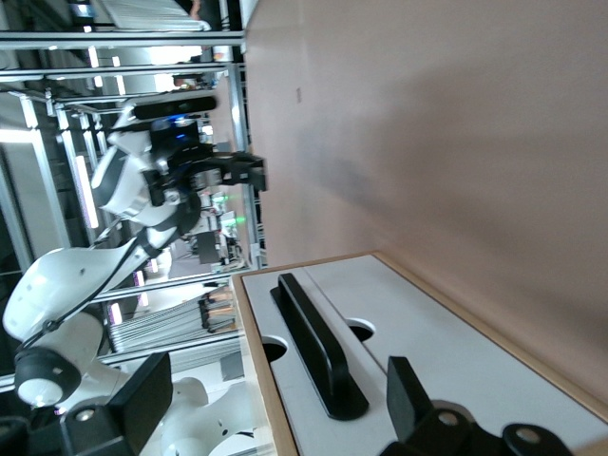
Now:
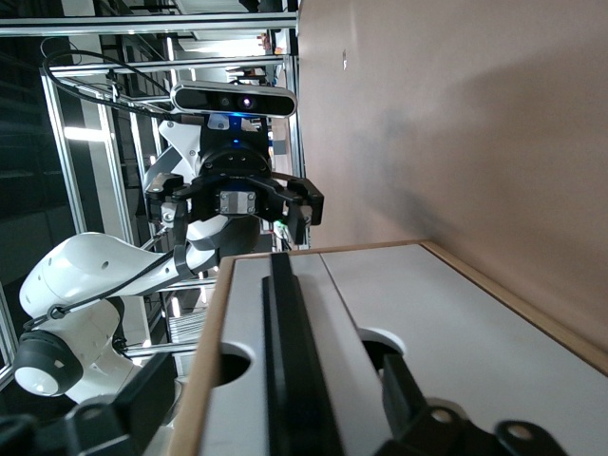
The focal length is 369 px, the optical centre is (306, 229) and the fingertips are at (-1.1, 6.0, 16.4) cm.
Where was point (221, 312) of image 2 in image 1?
[252, 316]
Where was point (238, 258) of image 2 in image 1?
[244, 275]
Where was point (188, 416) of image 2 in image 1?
[265, 375]
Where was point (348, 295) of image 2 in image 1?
[332, 297]
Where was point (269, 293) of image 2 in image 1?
[283, 301]
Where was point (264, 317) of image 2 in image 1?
[283, 317]
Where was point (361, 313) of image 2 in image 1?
[344, 309]
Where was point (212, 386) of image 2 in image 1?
[268, 361]
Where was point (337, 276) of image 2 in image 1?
[321, 284]
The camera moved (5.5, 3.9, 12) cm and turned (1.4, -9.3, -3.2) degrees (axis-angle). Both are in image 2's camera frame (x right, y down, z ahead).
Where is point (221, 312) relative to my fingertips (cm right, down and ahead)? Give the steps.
In image 1: (252, 316)
Lens distortion: small
With the camera's turn undone = (252, 316) rotated by (-1.4, 9.3, 3.2) degrees = (307, 323)
Parallax in x = 307 - 221 = 86 px
Pixels from centre = 307 - 306 = 1 px
Depth = (focal length × move right - pixels from centre × move ahead) / parallax = (369 × 5.5 - 1 × 12) / 86 = (2029.5 - 12) / 86 = 2017.5 / 86 = 23.5 cm
Right of the camera = (x - centre x) × depth / focal length = (221 - 306) × 23.5 / 369 = -5.4 cm
Down from the camera = (y - centre y) × depth / focal length = (312 - 229) × 23.5 / 369 = 5.3 cm
From the fingertips = (right, down, depth) - fingertips = (-5.4, 5.3, 23.5) - (-1.1, 6.0, 16.4) = (-4.3, -0.7, 7.1) cm
Is that point where the fingertips would close? no
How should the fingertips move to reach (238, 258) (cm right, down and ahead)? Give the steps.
In image 1: (244, 275)
Lens distortion: small
With the camera's turn undone = (244, 275) rotated by (-1.4, 9.3, 3.2) degrees = (302, 282)
Parallax in x = 302 - 238 = 64 px
Pixels from centre = 302 - 306 = -4 px
Depth = (focal length × move right - pixels from centre × move ahead) / parallax = (369 × 5.5 - (-4) × 12) / 64 = (2029.5 - (-48)) / 64 = 2077.5 / 64 = 32.5 cm
Right of the camera = (x - centre x) × depth / focal length = (238 - 306) × 32.5 / 369 = -6.0 cm
Down from the camera = (y - centre y) × depth / focal length = (258 - 229) × 32.5 / 369 = 2.6 cm
From the fingertips = (right, down, depth) - fingertips = (-6.0, 2.6, 32.5) - (-1.1, 6.0, 16.4) = (-4.9, -3.4, 16.1) cm
Is that point where the fingertips would close? no
